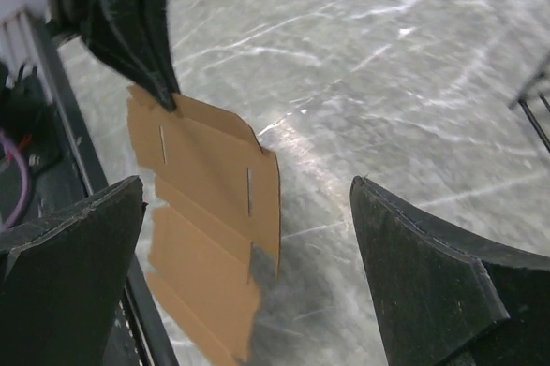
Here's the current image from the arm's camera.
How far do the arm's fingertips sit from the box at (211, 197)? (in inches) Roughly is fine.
approx. 6 inches
